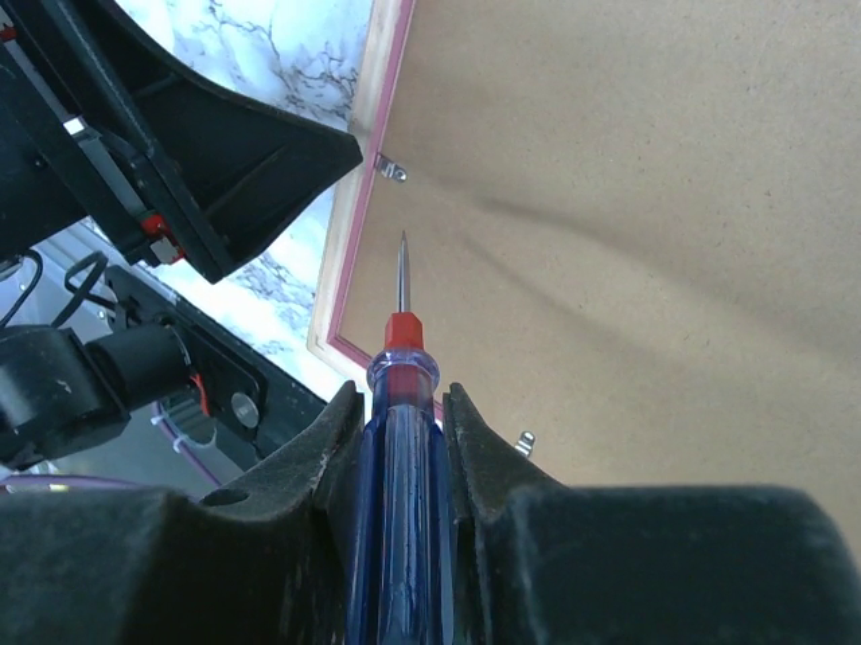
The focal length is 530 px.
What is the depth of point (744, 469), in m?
0.216
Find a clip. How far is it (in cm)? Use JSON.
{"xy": [390, 168], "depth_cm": 25.9}
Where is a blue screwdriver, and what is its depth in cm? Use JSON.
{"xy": [397, 470], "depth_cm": 11.4}
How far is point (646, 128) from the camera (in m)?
0.194
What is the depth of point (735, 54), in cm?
17.2
